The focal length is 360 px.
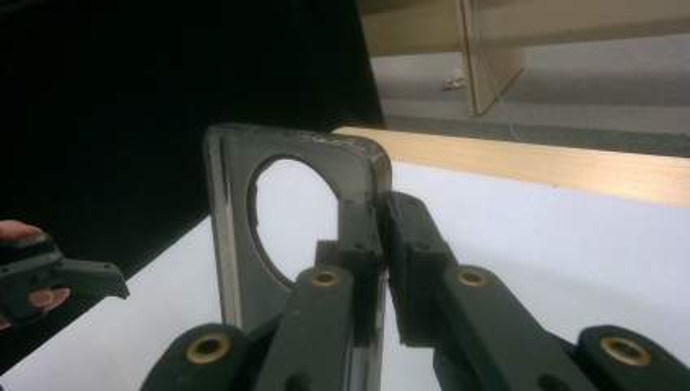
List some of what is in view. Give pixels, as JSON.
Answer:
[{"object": "case", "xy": [236, 228]}]

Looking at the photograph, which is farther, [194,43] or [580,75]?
[580,75]

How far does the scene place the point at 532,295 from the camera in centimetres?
26.2

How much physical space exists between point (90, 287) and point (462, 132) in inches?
66.93

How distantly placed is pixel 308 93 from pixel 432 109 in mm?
818

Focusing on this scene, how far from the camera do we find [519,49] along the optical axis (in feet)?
6.399

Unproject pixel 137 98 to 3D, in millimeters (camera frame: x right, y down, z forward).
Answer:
(-513, -240, 870)

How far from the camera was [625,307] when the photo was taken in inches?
9.23

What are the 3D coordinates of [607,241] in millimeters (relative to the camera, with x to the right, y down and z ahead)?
(207, 36, 276)

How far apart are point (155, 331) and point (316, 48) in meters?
1.287

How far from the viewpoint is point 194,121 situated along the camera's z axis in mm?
1013

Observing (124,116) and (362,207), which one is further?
(124,116)

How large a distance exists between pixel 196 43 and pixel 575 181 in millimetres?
1064

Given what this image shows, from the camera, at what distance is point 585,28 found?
1305 millimetres

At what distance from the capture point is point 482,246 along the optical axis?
31.2 centimetres

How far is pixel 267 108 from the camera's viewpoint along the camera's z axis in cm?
135.3

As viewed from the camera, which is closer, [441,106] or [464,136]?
[464,136]

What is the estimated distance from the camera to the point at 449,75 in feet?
7.459
